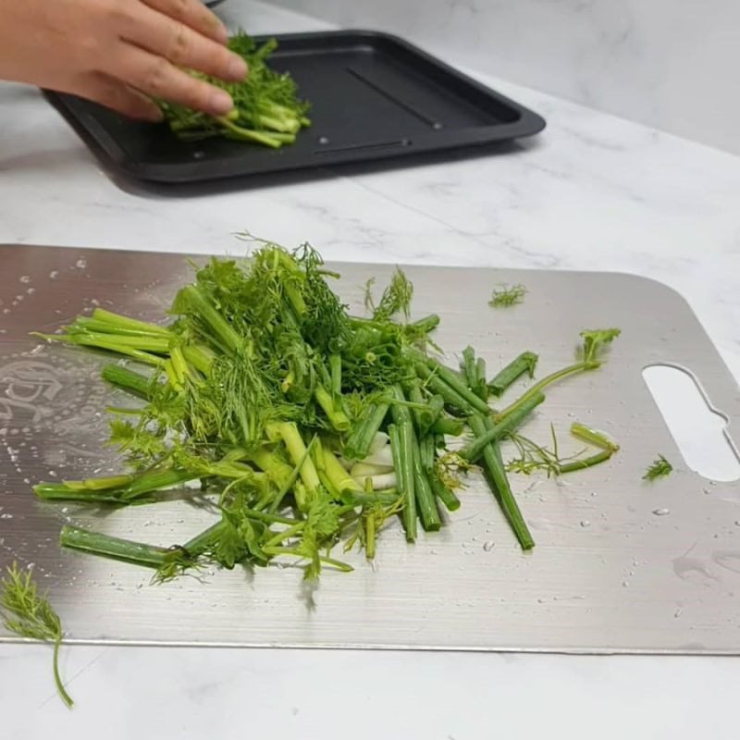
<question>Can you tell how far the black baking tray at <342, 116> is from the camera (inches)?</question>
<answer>Approx. 40.5 inches</answer>
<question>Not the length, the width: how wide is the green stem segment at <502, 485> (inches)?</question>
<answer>Approx. 0.3 inches</answer>
